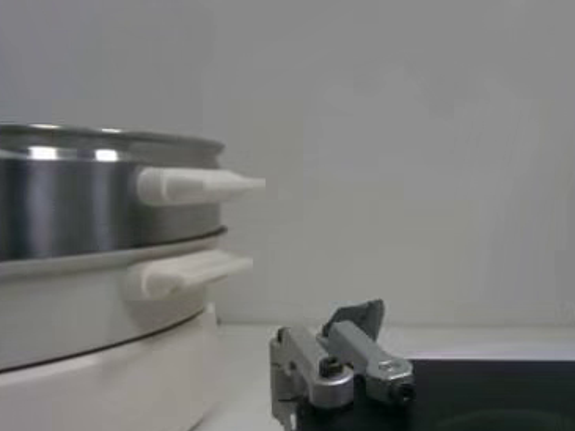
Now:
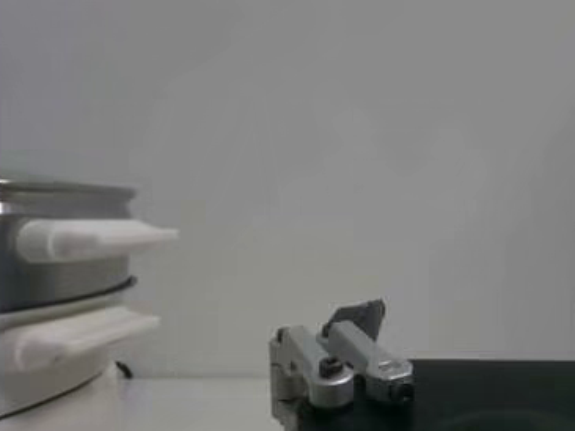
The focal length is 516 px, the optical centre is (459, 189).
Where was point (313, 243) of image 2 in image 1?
[379, 197]
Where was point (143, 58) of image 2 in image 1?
[216, 22]
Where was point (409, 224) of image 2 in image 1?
[471, 178]
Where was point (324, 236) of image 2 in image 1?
[389, 191]
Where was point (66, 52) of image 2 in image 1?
[146, 19]
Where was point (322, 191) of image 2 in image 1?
[387, 147]
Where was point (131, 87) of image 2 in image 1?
[206, 50]
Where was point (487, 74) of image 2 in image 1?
[548, 27]
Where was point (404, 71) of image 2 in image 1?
[465, 27]
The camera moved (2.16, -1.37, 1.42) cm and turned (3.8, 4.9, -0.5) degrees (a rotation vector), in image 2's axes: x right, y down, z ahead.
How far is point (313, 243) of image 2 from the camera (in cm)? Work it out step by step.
Match in image 1: (379, 197)
Lens distortion: small
Without the rotation = (379, 197) rotated by (-3.8, -4.9, 0.5) degrees = (333, 231)
Disparity in x = 333 - 313 = 20 px
Pixels from centre = 333 - 459 = -126 px
Depth = (focal length * move right - pixels from centre * move ahead) / disparity = (516 * 2.16 - (-126) * 1.42) / 20 = (1114.56 - (-178.92)) / 20 = 1293.48 / 20 = 64.7 cm
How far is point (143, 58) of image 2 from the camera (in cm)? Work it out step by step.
Match in image 1: (216, 22)
Lens distortion: small
Without the rotation = (216, 22) rotated by (-3.8, -4.9, 0.5) degrees = (167, 50)
Disparity in x = 167 - 143 = 24 px
Pixels from centre = 167 - 459 = -292 px
Depth = (focal length * move right - pixels from centre * move ahead) / disparity = (516 * 2.16 - (-292) * 1.42) / 24 = (1114.56 - (-414.64)) / 24 = 1529.2 / 24 = 63.7 cm
